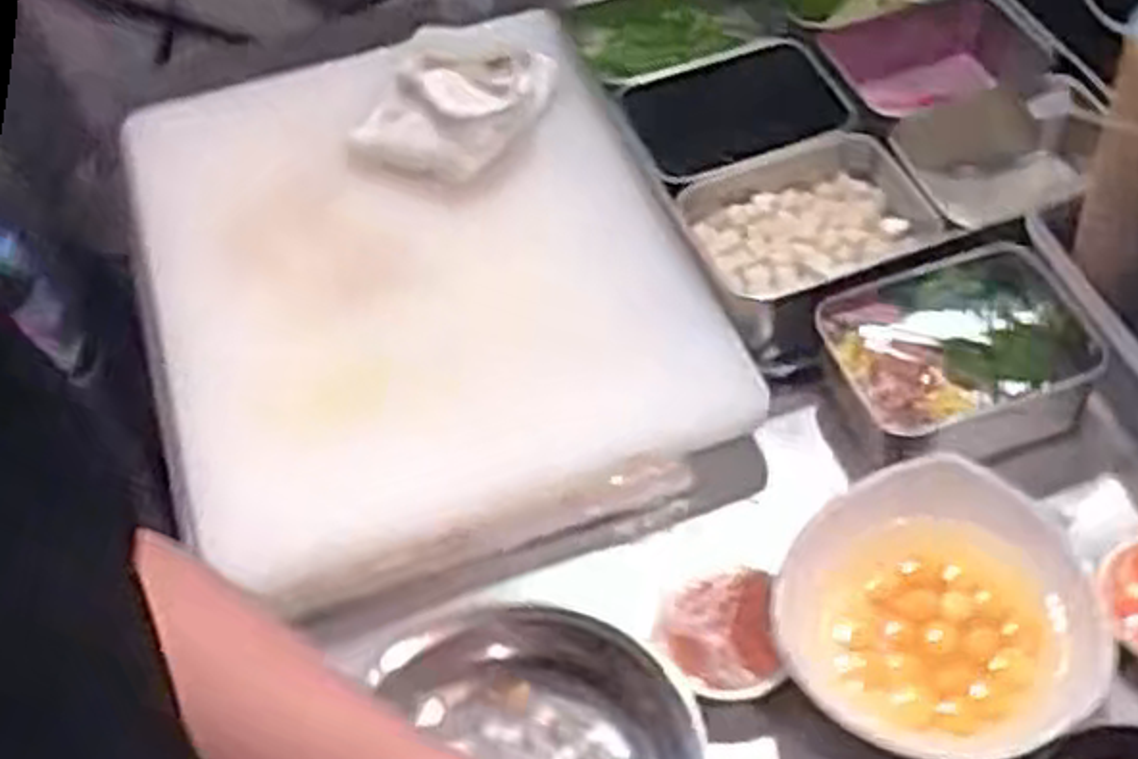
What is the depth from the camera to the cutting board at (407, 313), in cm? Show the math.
Edges: (178, 524), (750, 349)
True span across the view ≈ 35.7 cm
Span in pixels = sqrt((750 - 178)^2 + (524 - 349)^2) = 598 px
Focal length ≈ 1360 px
Depth = focal length * true span / span in pixels = 1360 * 35.7 / 598 = 81.2 cm
